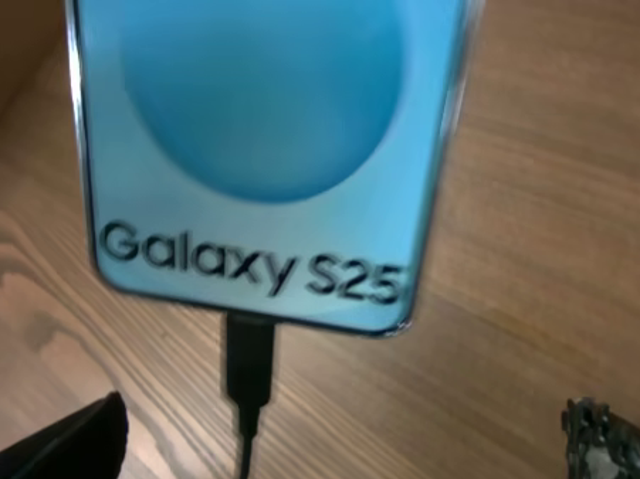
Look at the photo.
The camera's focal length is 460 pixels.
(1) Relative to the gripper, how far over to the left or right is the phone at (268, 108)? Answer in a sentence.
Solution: The lateral move that lines the hand up with the phone is 1.5 centimetres left.
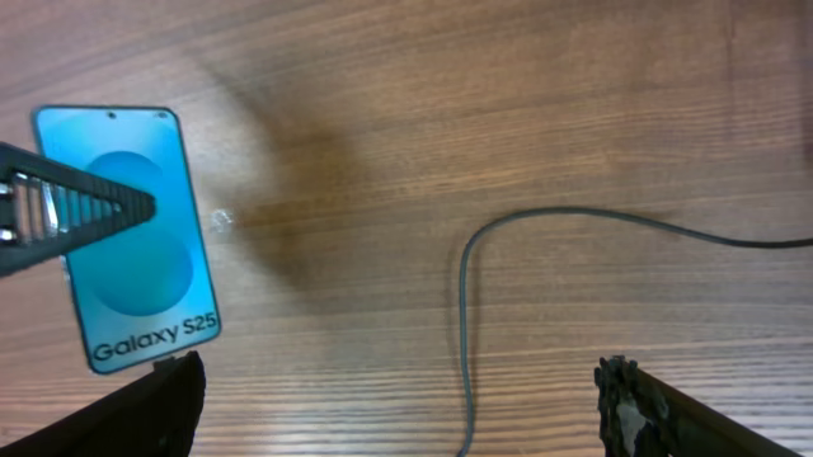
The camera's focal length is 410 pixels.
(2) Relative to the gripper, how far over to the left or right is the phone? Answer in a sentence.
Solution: The lateral move that lines the hand up with the phone is 14.9 centimetres left.
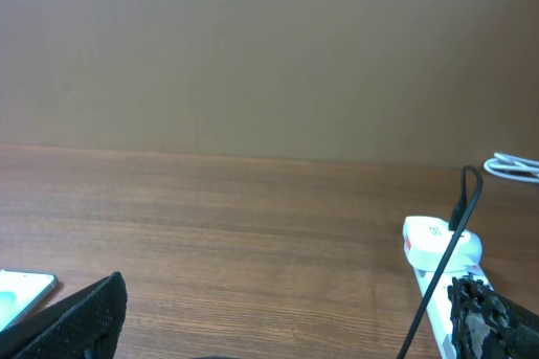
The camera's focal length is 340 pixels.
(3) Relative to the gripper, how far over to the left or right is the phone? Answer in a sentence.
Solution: The lateral move that lines the hand up with the phone is 26.7 centimetres left.
